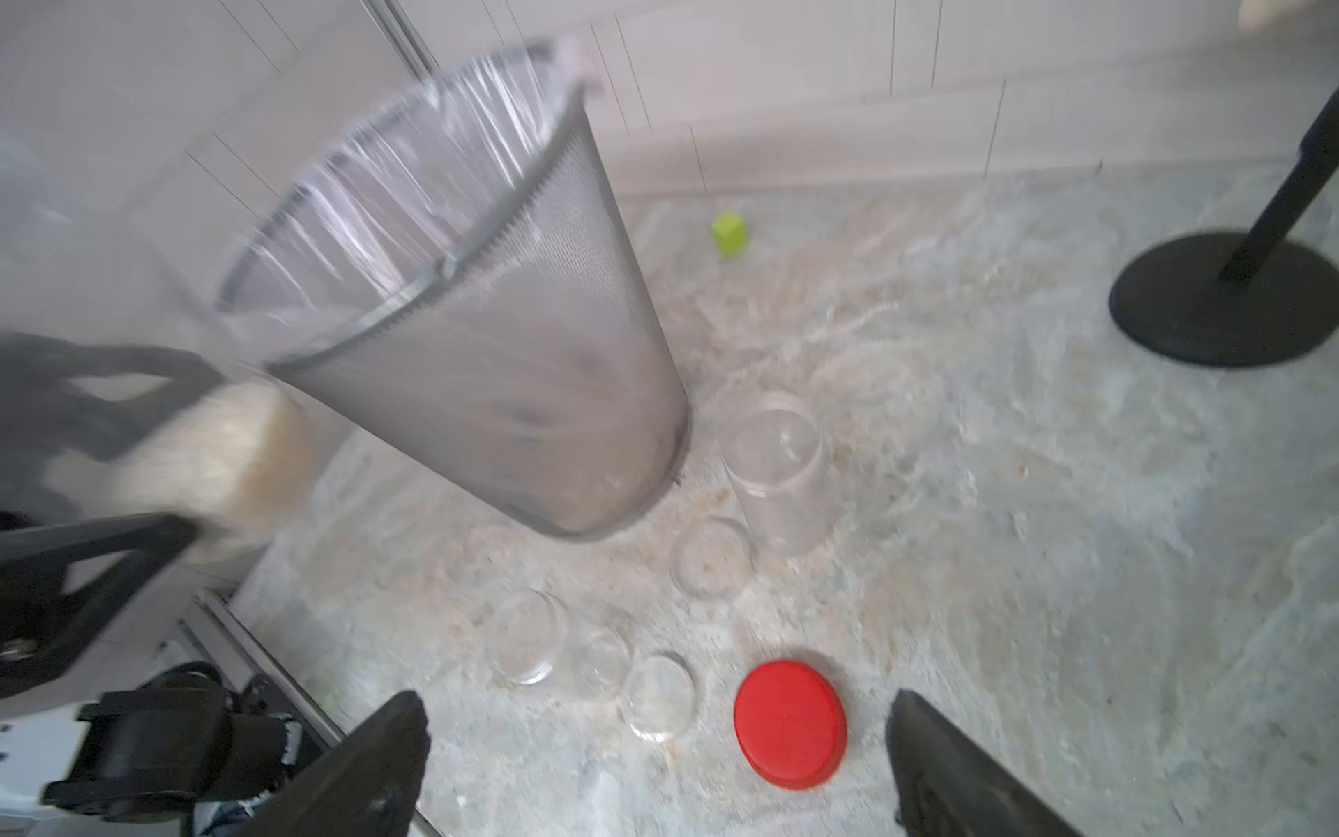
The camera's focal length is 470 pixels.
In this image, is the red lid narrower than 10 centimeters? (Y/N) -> Y
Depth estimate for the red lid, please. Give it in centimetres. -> 30.1
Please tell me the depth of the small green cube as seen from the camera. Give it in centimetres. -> 54.0
